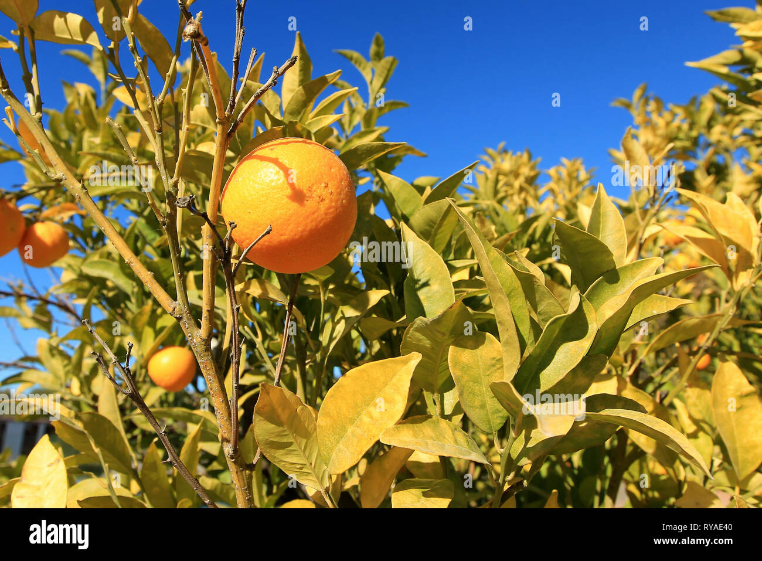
Camera-to-bare twig at 232,305 range? Tell me briefly. Close to 0.311 m.
I want to know how far the orange at 291,205 is from the camera. Tell me briefly. 0.345 m.
The bare twig at 232,305 and the surface at 736,438: distance? Tell me briefly. ~0.406 m
Tell me the distance from the viewpoint to the thin stem at 145,411. Tell me briefly. It's about 0.328 m away.
